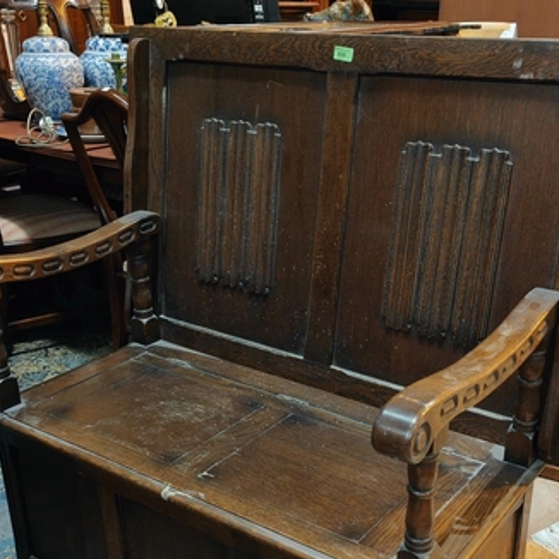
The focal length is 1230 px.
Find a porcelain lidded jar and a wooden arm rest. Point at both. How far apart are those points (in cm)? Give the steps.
Porcelain lidded jar: pixel (48, 74), depth ~ 327.2 cm
Wooden arm rest: pixel (35, 261), depth ~ 210.9 cm
Offset in the image plane ~ 68.7 cm
Depth offset = 327.2 - 210.9 = 116.3 cm
Distance = sqrt(offset in the image plane**2 + depth offset**2) = sqrt(68.7**2 + 116.3**2) = 135.1 cm
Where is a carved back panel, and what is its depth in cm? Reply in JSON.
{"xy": [395, 201], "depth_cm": 202.5}
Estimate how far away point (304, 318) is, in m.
2.186
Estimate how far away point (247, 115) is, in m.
2.158
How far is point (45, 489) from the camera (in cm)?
219.7
